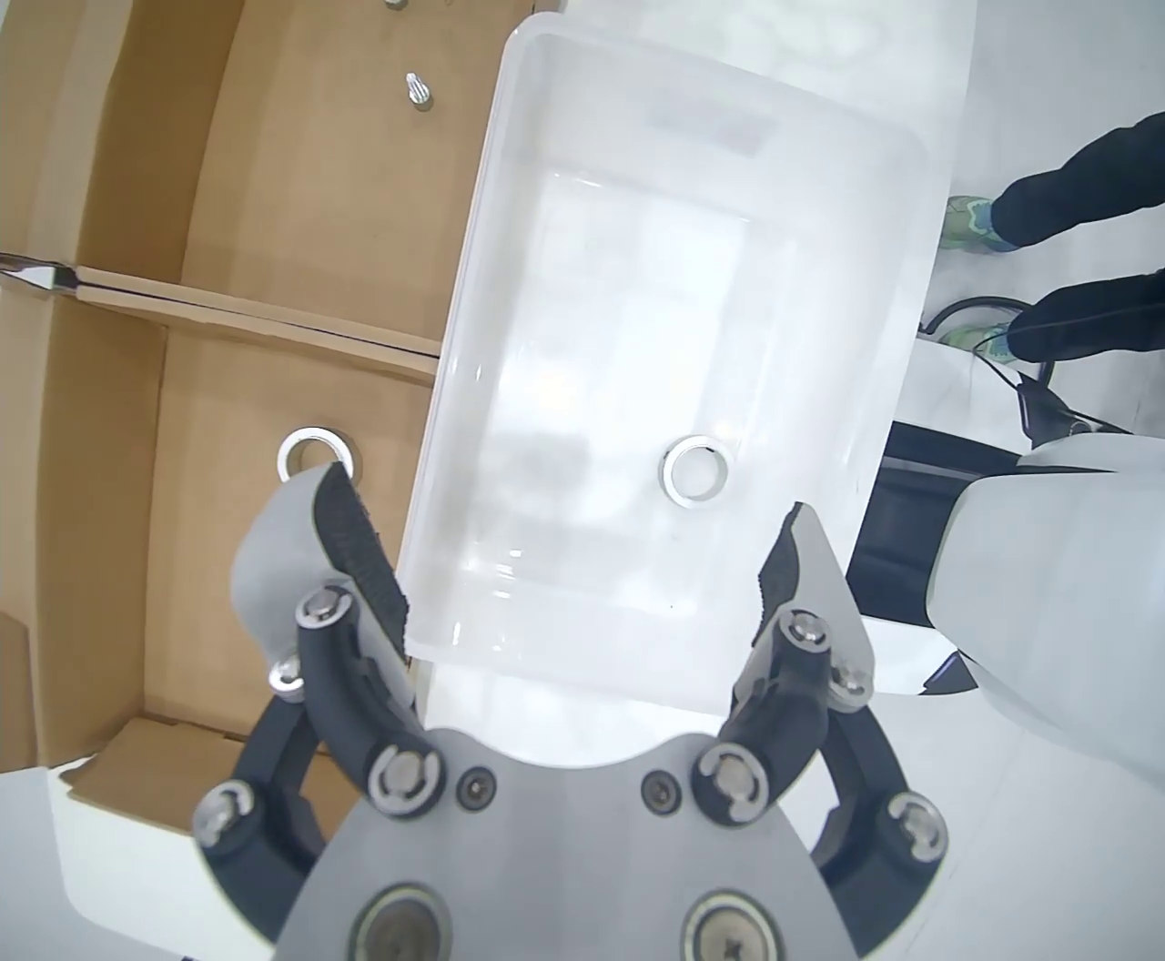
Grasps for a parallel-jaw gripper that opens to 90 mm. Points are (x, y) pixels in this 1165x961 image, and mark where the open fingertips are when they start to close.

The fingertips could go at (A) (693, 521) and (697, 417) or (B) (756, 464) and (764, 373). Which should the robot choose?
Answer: A

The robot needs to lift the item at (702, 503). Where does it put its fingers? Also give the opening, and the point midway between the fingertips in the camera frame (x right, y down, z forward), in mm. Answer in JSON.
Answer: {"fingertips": [[676, 519], [711, 421]], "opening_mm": 69, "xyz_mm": [86, -10, 294]}

